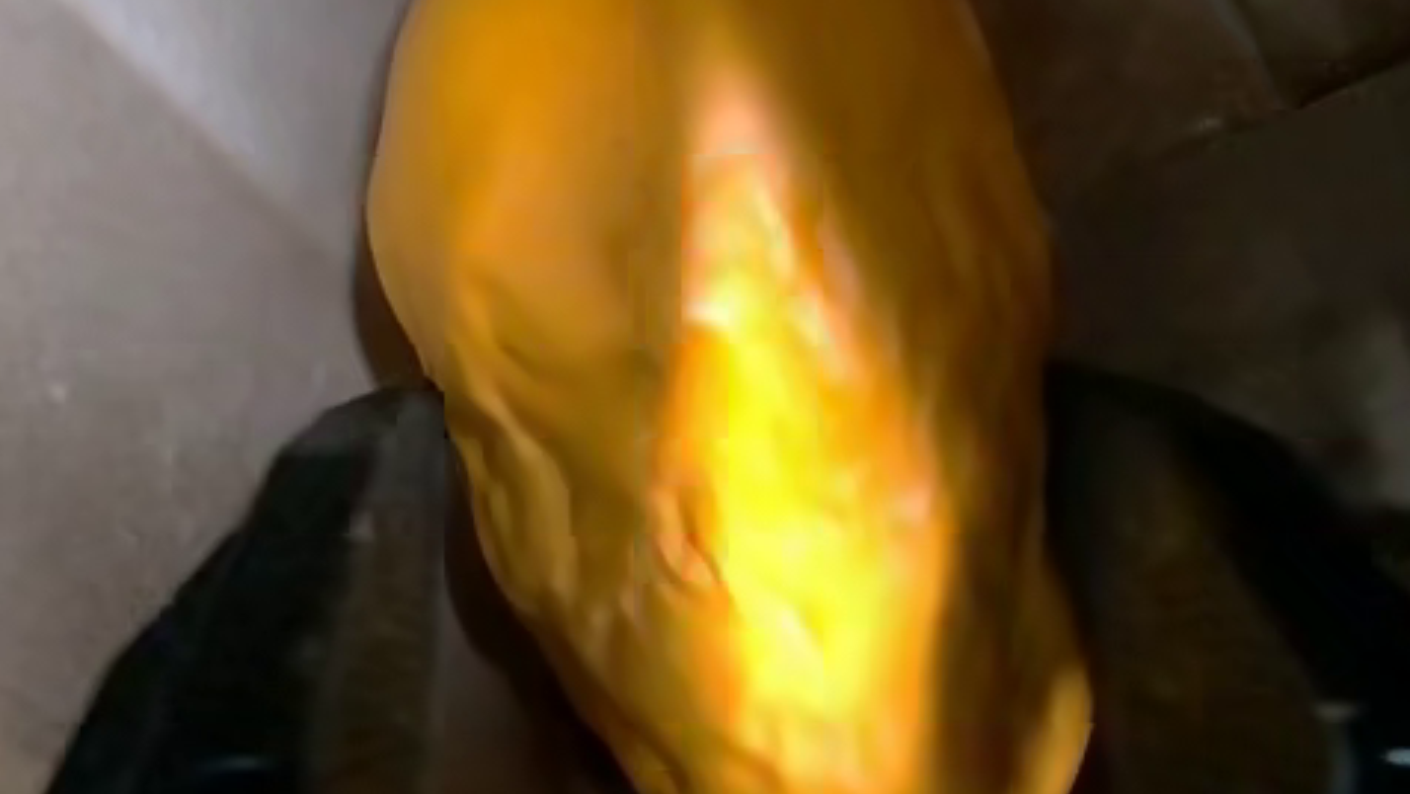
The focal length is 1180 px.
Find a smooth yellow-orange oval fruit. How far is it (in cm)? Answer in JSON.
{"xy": [709, 244], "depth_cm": 7.2}
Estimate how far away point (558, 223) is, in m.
0.076
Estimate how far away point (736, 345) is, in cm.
7.2
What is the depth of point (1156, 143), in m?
0.115
